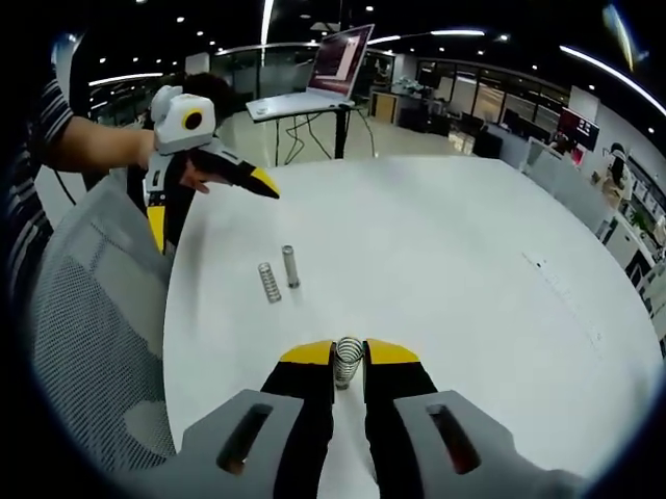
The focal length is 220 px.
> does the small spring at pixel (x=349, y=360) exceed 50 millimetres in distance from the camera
yes
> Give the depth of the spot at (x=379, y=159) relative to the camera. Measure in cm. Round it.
roughly 58 centimetres
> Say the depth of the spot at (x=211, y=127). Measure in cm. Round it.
roughly 20 centimetres
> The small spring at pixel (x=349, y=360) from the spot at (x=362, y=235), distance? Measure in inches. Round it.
roughly 9 inches
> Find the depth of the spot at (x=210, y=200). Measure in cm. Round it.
roughly 39 centimetres
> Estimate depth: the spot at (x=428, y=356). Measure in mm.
roughly 190 millimetres
